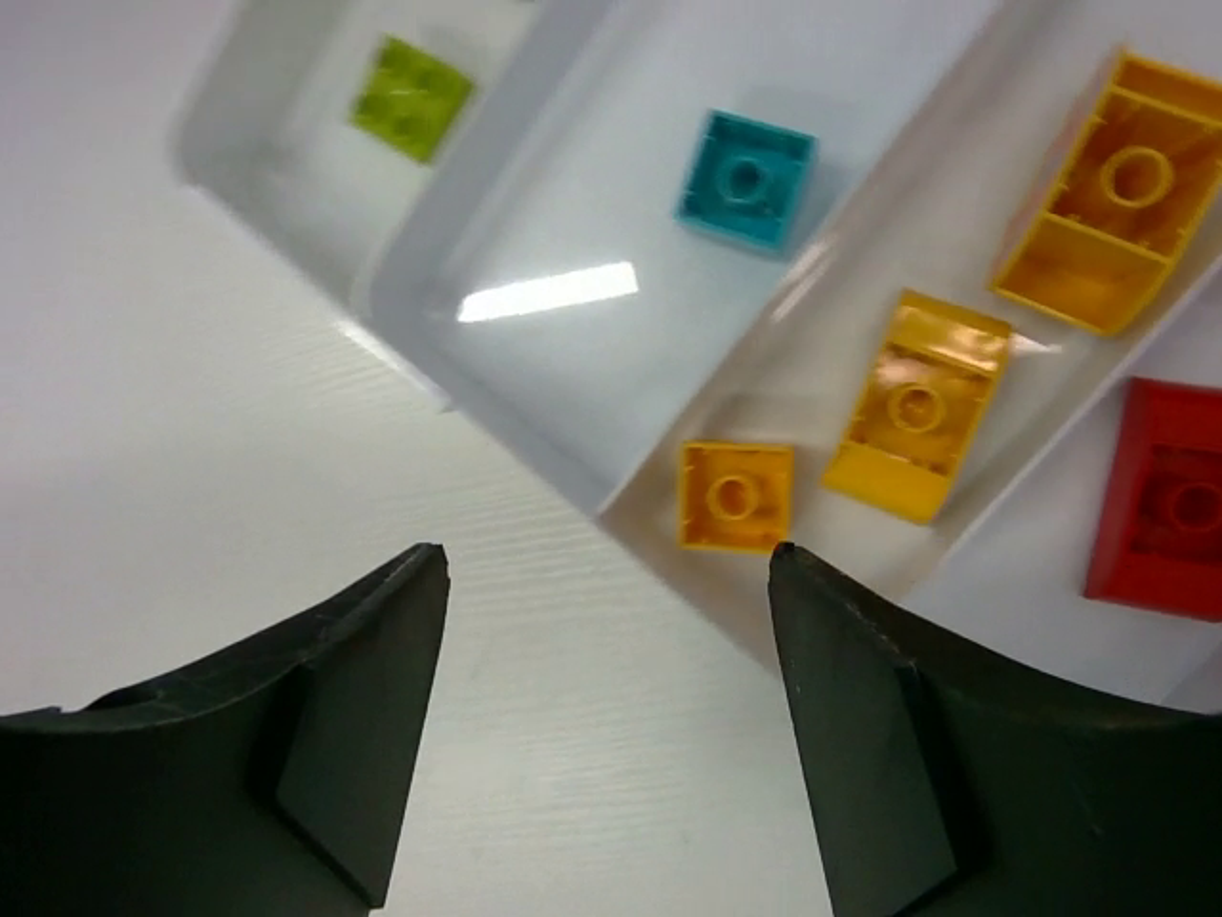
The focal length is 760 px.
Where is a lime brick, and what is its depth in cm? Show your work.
Location: (409, 88)
Opposite edges: (384, 142), (434, 55)
Size in the image = sqrt((434 - 384)**2 + (142 - 55)**2) = 100 px
Physical size ~ 3.2 cm
Distance from the camera = focal length * physical size / size in the image = 760 * 3.2 / 100 = 24.3 cm
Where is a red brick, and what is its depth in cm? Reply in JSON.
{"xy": [1158, 497], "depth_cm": 19.5}
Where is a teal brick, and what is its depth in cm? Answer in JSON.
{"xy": [747, 180], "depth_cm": 22.0}
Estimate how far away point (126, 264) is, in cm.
31.1
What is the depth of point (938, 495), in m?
0.21
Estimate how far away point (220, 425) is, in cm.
30.3
